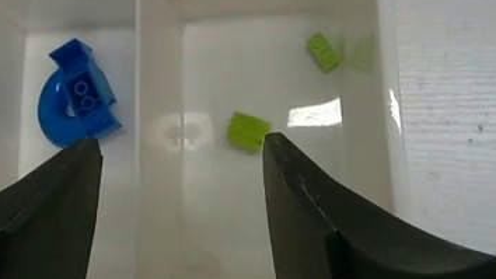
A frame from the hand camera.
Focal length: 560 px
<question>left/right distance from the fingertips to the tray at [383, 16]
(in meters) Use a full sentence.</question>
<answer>Laterally, the tray at [383, 16] lies away from the gripper tips by 0.060 meters to the right.</answer>
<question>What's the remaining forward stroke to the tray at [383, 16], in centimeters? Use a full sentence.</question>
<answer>Along the tool axis, the tray at [383, 16] sits beyond the tool tip by 3.8 centimeters.</answer>
